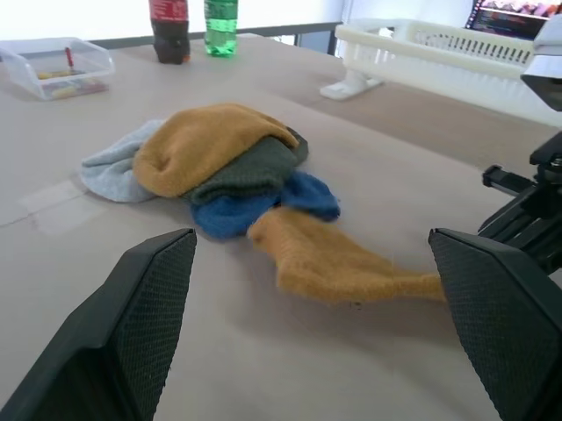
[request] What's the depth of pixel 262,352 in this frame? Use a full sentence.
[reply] The camera is separated from pixel 262,352 by 172 millimeters.
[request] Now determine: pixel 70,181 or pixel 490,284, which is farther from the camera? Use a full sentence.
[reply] Checking pixel 70,181 against pixel 490,284, the farther from the camera turns out to be pixel 70,181.
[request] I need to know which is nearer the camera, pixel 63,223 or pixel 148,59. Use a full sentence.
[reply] Of pixel 63,223 and pixel 148,59, the one in front from the camera's view is pixel 63,223.
